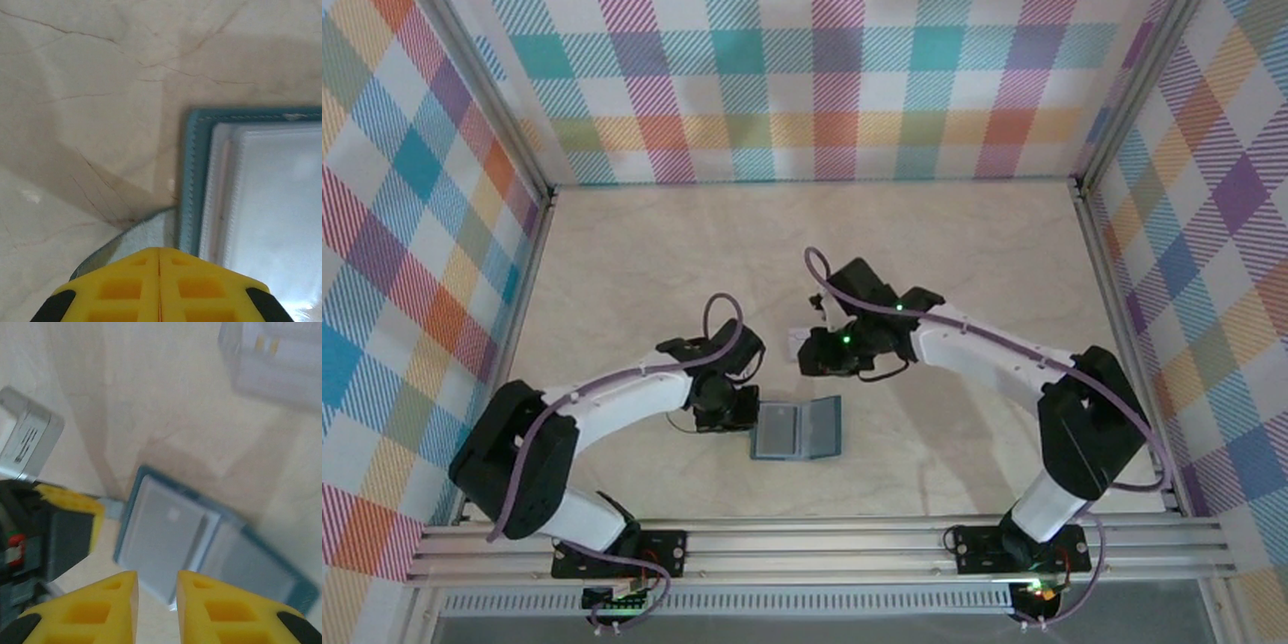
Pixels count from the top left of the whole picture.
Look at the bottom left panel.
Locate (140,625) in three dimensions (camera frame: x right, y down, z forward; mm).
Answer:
(-20, 141, 265)

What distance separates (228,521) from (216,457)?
0.05 meters

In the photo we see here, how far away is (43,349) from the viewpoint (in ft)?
0.91

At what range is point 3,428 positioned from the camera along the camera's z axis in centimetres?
12.8

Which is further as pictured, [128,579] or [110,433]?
[110,433]

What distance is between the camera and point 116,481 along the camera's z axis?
252 millimetres

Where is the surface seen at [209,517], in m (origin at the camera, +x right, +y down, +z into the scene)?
(0.035, 0.025, 0.196)

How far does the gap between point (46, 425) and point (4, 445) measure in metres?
0.02

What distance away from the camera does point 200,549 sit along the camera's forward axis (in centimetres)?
20.4

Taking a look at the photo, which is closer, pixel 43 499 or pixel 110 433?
pixel 43 499

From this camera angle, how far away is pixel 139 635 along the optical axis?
0.27m

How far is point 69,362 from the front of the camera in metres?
0.26

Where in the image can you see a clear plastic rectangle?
(307, 365)

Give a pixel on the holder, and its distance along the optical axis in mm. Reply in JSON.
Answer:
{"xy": [169, 537], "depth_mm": 215}

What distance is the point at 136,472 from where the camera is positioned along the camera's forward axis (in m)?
0.24

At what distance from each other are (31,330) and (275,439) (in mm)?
276

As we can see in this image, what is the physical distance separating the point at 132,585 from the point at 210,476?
0.14 m

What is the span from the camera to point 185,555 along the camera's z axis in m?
0.21

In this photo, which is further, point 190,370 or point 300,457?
point 190,370
